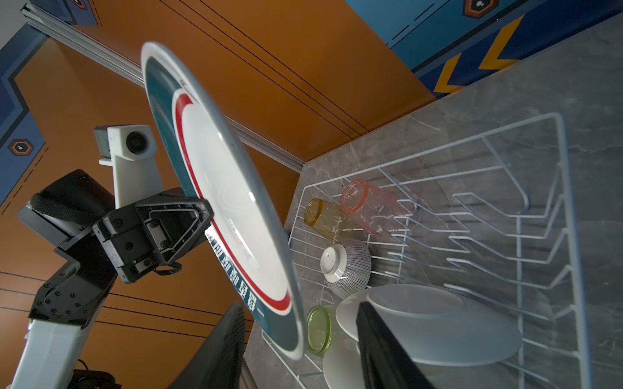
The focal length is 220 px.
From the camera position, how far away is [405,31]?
1.277 feet

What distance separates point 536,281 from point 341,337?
0.234m

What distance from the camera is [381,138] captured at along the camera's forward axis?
566 mm

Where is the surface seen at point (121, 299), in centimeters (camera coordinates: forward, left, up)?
(66.4, 55.6, -31.8)

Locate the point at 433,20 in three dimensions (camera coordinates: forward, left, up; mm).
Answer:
(361, -213, 260)

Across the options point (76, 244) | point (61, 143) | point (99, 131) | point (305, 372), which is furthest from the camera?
point (61, 143)

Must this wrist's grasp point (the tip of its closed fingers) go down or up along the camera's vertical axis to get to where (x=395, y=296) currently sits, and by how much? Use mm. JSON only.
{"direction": "down", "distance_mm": 68}

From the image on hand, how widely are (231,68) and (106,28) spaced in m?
0.375

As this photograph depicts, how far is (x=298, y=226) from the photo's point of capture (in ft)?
2.524

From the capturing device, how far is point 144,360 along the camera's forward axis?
2.212 feet

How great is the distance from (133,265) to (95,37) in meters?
0.830

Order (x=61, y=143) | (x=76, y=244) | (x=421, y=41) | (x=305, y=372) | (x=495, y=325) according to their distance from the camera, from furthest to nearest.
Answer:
(x=61, y=143) → (x=305, y=372) → (x=421, y=41) → (x=76, y=244) → (x=495, y=325)

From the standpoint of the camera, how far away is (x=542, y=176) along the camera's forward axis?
10.69 inches

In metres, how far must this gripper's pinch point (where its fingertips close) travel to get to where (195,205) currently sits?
0.152

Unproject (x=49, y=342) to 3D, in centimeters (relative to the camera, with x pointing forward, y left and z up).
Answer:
(26.5, 31.1, -17.6)

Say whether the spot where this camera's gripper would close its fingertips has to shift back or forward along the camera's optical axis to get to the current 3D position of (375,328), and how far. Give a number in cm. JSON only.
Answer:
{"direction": "back", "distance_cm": 1.8}

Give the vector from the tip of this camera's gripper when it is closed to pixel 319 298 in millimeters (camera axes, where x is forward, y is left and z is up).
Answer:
(435, -37, -200)

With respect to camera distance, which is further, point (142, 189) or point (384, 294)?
point (384, 294)

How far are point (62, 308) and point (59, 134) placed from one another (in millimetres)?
640

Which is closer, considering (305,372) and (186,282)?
(305,372)

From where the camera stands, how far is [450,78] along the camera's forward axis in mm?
437

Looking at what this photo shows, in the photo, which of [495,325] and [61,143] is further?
[61,143]

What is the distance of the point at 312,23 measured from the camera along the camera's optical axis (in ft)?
1.411

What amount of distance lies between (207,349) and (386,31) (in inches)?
19.39

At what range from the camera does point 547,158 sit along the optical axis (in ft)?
0.901

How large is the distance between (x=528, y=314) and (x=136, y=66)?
106.3 centimetres

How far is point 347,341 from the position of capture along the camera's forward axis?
10.87 inches
